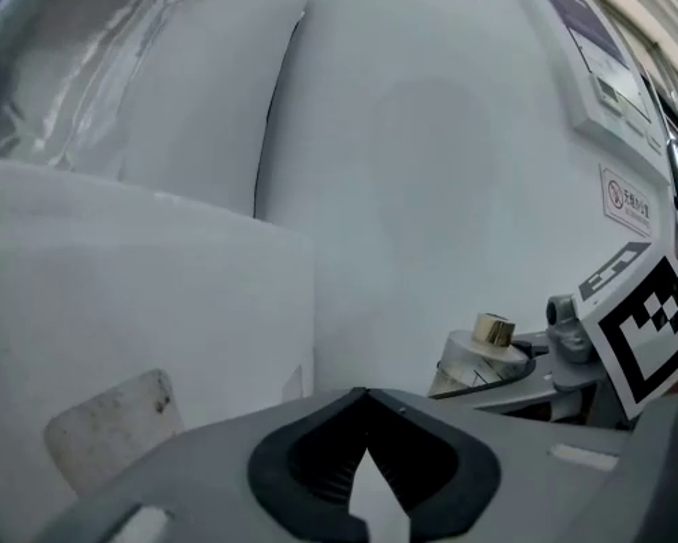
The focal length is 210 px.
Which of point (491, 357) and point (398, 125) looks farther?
point (398, 125)

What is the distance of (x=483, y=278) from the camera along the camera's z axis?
0.829ft

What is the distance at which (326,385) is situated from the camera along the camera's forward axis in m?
0.289

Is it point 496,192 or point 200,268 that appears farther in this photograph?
point 496,192

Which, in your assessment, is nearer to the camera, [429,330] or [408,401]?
[408,401]

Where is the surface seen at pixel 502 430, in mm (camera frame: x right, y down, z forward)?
(54, 53, 45)

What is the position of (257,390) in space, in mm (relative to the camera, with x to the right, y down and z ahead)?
(-65, 91, 141)

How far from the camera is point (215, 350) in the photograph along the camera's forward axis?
0.105 meters

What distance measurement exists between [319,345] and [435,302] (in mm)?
178

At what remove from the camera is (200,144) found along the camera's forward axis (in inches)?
5.63

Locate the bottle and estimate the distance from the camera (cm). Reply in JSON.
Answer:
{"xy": [480, 353], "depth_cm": 10.7}

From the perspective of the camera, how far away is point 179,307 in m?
0.084

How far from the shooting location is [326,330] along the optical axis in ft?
0.946

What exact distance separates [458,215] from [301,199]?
22.1cm

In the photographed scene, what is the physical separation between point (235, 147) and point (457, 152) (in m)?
0.285

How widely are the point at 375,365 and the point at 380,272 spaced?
13.7cm

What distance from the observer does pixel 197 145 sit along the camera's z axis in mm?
140

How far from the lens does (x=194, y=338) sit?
3.59 inches
